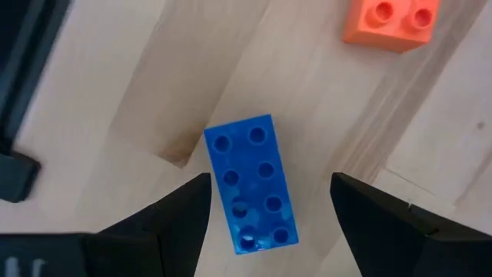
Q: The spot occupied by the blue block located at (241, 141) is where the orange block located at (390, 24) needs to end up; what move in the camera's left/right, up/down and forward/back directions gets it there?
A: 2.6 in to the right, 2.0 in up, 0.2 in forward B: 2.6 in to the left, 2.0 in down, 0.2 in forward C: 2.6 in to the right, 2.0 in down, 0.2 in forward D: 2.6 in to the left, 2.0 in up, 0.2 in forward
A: B
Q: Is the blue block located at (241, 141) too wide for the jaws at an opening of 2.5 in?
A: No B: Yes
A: A
